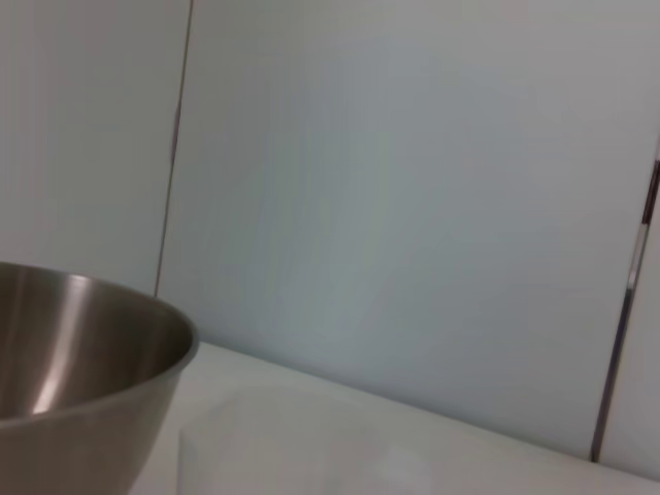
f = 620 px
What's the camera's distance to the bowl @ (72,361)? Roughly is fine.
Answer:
It's 31 cm away.
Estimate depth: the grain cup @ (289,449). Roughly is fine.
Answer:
That's 38 cm.
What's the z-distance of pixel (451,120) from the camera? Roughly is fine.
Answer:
Roughly 47 cm from the viewpoint.
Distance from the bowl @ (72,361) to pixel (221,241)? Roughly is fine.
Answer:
Roughly 27 cm in a straight line.
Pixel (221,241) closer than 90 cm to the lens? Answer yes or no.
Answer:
yes
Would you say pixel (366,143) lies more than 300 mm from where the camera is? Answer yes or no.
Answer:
yes
